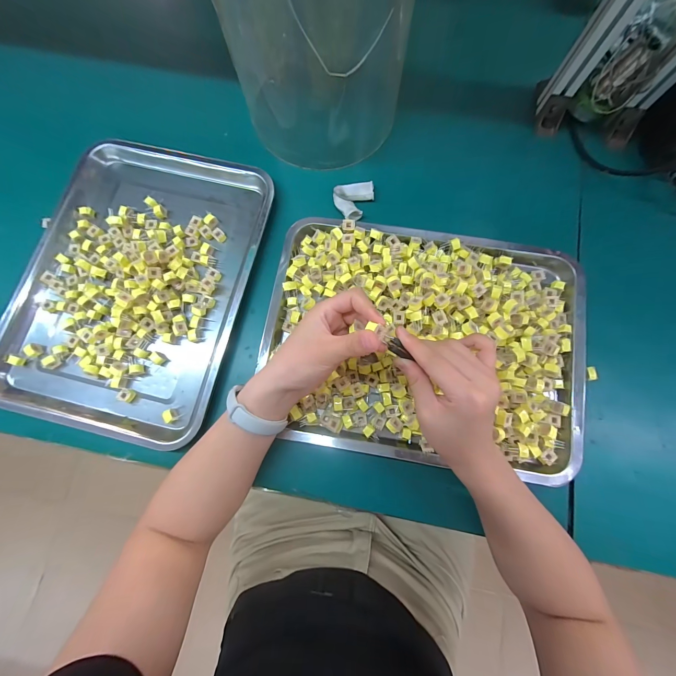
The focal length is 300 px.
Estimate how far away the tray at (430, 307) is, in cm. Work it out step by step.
Edge pixels: (263, 327), (585, 384)
True size ≈ 40.2 cm
Size in pixels = √((585 - 263)² + (384 - 327)²) = 327 px
Depth = focal length · true size / size in pixels = 300 · 40.2 / 327 = 36.9 cm
